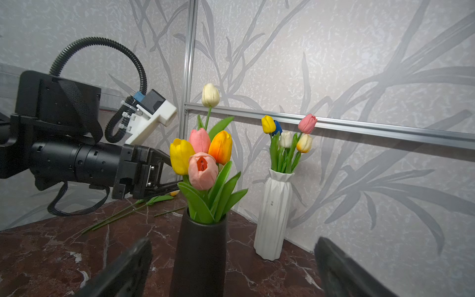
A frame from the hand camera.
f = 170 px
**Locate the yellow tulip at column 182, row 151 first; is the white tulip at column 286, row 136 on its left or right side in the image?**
right

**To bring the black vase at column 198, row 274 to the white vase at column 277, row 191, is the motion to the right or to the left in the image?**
right

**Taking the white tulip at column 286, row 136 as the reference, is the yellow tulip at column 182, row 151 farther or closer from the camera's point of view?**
closer

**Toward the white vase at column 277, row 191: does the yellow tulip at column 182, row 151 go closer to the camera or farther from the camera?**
farther

